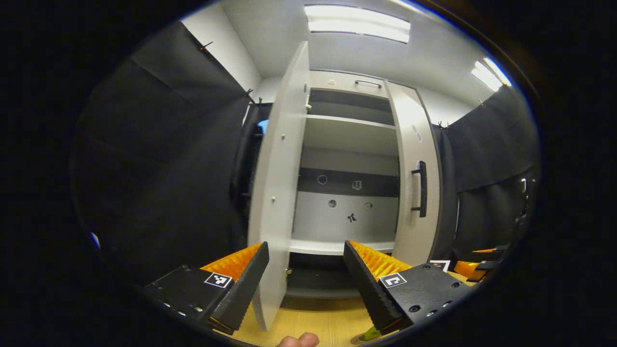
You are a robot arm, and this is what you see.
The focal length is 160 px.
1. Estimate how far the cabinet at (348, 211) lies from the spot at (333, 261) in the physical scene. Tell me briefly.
266 millimetres or so.
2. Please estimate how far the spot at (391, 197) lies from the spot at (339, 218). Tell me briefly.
266 millimetres
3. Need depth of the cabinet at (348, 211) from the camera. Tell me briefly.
647 millimetres, roughly.
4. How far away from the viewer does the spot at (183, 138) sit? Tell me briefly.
462 millimetres or so.
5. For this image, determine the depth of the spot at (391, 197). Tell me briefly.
About 653 millimetres from the camera.
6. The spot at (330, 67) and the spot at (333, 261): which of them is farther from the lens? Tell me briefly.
The spot at (330, 67) sits farther back.
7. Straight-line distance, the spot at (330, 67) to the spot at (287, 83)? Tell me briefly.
Just about 1900 millimetres.
